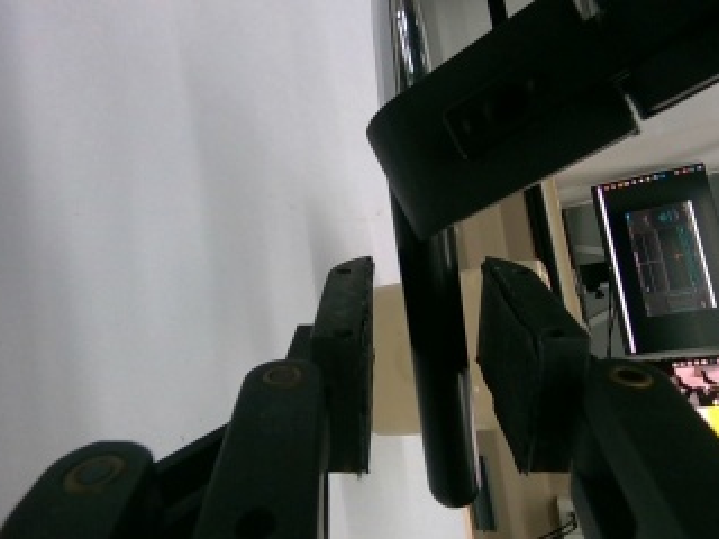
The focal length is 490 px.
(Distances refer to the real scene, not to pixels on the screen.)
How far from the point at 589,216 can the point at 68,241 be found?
2.11m

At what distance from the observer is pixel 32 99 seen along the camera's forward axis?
0.444ft

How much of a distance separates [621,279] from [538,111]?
179.2 centimetres

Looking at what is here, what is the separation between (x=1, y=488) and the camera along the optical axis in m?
0.11

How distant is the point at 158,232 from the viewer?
167 mm

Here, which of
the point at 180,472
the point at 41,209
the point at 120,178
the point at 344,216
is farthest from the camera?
the point at 344,216

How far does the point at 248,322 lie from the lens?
200mm

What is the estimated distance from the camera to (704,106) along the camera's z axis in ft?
4.02

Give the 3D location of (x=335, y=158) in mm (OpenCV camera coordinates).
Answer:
(-14, -71, 312)

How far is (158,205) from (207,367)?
2.29 inches

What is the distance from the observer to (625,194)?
5.388 feet

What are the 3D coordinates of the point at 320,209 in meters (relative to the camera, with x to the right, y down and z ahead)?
(-0.022, -0.034, 0.279)

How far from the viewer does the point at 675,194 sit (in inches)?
62.20

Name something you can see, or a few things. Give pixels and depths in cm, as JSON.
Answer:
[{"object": "cup", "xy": [396, 360], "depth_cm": 25.1}]

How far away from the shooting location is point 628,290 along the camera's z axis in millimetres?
1621

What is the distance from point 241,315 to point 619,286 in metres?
1.72

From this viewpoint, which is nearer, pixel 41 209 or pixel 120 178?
pixel 41 209

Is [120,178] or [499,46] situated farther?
[120,178]
